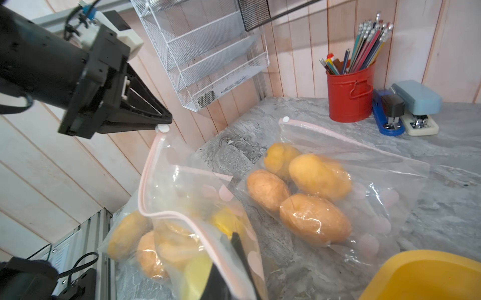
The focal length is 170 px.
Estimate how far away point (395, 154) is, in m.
0.306
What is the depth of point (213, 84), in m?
0.529
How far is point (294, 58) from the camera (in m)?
0.604
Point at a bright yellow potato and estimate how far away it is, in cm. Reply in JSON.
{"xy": [319, 176], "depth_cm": 24.6}
